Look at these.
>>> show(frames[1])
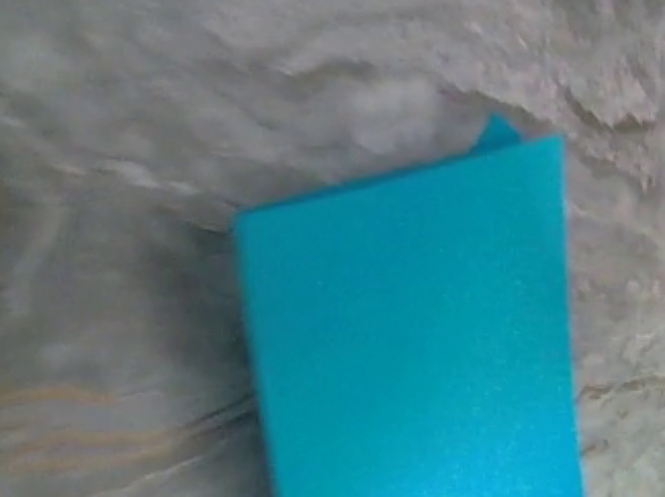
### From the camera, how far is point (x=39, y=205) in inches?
I'd say 5.2 inches.

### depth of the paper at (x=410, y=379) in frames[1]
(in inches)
Somewhere near 6.5 inches.

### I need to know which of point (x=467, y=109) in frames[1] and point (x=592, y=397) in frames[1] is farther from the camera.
It's point (x=592, y=397) in frames[1].

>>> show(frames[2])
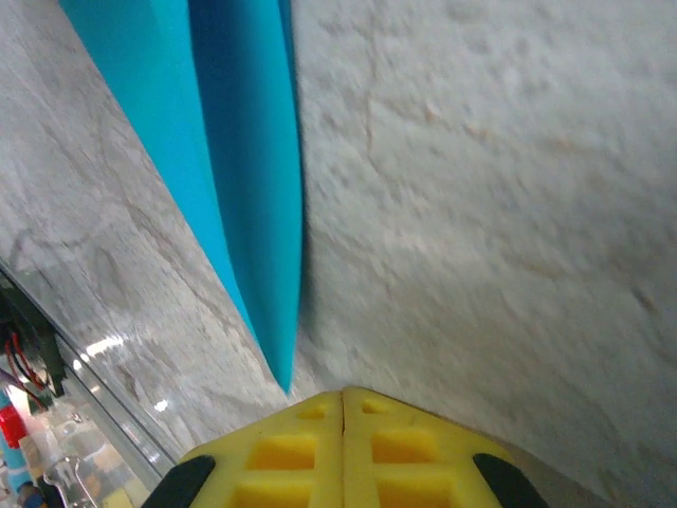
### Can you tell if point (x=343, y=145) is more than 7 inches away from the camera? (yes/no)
No.

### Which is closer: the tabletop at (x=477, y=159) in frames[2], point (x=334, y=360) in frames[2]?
The tabletop at (x=477, y=159) in frames[2] is closer to the camera.

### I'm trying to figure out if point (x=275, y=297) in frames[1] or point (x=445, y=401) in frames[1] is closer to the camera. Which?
Point (x=275, y=297) in frames[1] is nearer the lens.

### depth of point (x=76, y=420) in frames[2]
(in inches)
Depth: 12.5 inches.

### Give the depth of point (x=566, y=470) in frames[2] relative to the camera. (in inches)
I'd say 2.5 inches.

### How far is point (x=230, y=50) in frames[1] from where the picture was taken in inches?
Close to 5.9 inches.

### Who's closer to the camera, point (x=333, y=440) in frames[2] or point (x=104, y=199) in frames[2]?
Point (x=333, y=440) in frames[2] is closer.

